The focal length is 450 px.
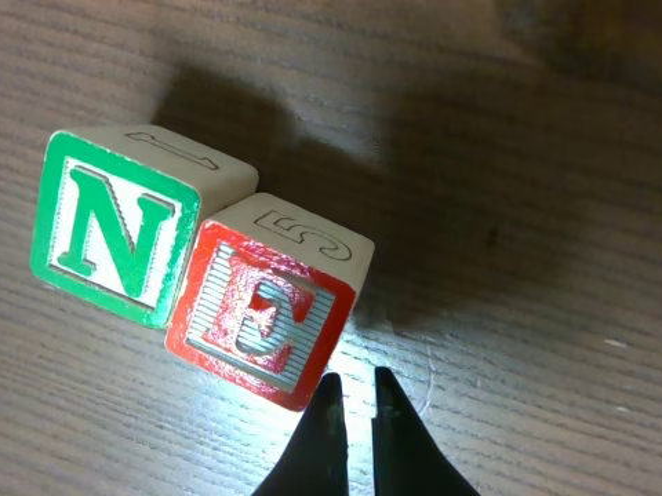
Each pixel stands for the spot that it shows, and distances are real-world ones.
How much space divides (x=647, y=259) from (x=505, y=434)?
54 mm

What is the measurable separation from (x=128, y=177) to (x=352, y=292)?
43mm

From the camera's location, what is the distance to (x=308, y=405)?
0.267 ft

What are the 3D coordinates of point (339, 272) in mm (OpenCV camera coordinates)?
(2, 4, 79)

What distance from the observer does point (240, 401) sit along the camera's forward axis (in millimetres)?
124

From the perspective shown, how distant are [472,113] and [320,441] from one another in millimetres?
70

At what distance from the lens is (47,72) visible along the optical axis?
0.108 meters

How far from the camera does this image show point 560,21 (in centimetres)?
8.5

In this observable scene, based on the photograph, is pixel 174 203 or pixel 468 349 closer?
pixel 174 203

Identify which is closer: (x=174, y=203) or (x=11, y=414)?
(x=174, y=203)

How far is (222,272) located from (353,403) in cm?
3.4

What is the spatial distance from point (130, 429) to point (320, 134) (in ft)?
0.338

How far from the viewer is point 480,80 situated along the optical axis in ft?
0.297

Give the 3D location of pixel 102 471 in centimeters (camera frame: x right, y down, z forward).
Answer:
(-7.1, 7.0, 14.0)

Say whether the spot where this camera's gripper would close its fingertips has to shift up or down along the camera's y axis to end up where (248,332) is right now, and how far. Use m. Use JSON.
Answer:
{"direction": "up", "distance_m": 0.019}

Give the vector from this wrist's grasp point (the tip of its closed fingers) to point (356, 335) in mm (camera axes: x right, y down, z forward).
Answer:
(4, -13, 17)

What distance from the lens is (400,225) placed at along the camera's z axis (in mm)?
102

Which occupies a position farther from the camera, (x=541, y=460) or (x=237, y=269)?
(x=541, y=460)

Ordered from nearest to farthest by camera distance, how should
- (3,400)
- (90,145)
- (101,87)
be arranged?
1. (90,145)
2. (101,87)
3. (3,400)

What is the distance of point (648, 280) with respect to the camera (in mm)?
95

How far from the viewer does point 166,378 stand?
0.126 metres

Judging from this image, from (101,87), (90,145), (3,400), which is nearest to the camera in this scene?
(90,145)

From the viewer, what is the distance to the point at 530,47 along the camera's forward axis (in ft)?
0.286

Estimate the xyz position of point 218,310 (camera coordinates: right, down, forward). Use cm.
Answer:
(-2.0, 1.1, 8.2)

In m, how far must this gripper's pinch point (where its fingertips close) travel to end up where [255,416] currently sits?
0.040

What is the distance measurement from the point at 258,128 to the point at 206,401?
76mm

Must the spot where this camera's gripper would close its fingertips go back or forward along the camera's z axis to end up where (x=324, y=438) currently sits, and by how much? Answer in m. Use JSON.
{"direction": "back", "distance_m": 0.028}
